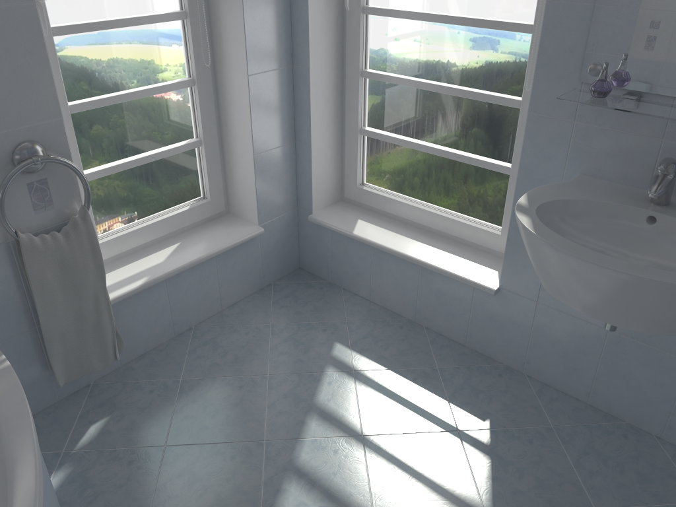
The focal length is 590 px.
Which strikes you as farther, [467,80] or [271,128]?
[271,128]

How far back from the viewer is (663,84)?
159cm

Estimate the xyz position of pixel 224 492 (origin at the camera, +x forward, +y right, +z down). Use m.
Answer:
(1.81, -0.35, 0.74)

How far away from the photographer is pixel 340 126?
2707mm

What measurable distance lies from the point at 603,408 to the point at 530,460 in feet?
1.30

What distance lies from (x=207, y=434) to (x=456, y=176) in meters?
1.38

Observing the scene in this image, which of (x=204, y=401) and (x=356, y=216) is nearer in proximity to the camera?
(x=204, y=401)

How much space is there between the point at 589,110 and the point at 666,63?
0.24 m

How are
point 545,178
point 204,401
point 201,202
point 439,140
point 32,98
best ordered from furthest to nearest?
1. point 201,202
2. point 439,140
3. point 204,401
4. point 545,178
5. point 32,98

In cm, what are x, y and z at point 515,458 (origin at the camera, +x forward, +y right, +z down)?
(192, 58, 67)

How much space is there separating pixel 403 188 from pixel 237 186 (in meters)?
0.74

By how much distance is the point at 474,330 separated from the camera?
2.37 meters

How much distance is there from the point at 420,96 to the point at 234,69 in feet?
2.49

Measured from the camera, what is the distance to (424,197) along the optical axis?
2.55 m

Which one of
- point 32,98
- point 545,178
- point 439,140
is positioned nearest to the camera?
point 32,98

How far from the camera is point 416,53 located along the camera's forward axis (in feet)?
7.58

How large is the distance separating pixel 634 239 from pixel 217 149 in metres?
1.70

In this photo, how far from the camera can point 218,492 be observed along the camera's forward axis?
181 cm

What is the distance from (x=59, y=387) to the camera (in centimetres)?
213

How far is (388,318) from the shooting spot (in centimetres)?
260

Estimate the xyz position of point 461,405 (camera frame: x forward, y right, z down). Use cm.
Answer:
(214, 45, 55)

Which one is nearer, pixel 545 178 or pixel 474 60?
pixel 545 178

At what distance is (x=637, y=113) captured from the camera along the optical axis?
1511 millimetres
